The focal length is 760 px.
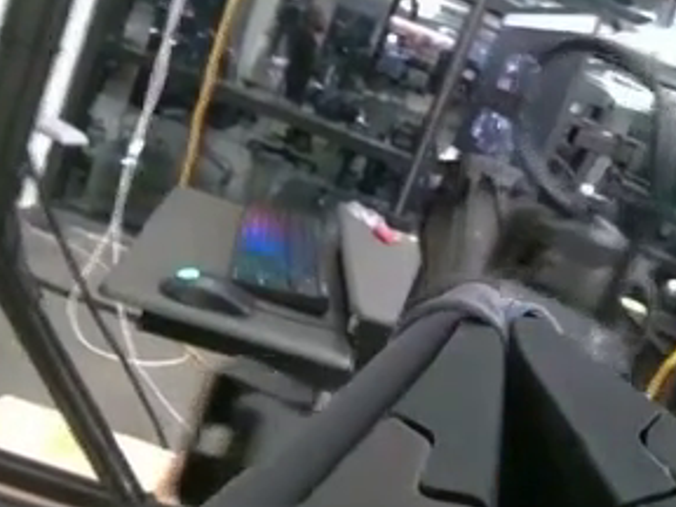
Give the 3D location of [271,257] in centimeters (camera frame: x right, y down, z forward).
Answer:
(-11.1, 0.5, 134.8)

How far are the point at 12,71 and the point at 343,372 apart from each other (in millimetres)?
640

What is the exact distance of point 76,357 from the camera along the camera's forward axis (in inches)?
47.86

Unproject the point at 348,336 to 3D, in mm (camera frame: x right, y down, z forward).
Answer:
(20, 124, 1155)

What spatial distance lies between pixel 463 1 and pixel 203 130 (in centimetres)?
139.5

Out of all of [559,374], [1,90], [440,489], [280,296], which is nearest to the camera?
[440,489]

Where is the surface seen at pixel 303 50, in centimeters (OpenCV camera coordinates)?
(-15.3, -97.2, 363.3)

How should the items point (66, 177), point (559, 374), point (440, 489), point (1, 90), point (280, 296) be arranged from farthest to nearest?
point (66, 177)
point (280, 296)
point (1, 90)
point (559, 374)
point (440, 489)

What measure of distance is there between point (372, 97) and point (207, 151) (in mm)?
838

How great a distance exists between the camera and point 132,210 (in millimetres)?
3869

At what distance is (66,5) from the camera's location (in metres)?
0.589

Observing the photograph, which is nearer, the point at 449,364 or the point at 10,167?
the point at 449,364

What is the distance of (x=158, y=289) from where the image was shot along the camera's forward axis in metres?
1.111

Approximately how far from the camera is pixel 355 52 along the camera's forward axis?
360.1 cm

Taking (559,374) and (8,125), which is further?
(8,125)

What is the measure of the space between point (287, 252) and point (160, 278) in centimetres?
30.7

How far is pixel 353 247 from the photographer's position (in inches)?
54.33

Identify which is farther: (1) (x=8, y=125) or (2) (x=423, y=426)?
(1) (x=8, y=125)

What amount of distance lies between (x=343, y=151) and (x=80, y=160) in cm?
128.0

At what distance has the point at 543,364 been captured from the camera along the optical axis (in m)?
0.084

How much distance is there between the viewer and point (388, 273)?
4.212ft

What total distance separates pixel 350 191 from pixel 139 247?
2506 mm

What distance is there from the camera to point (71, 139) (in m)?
2.352
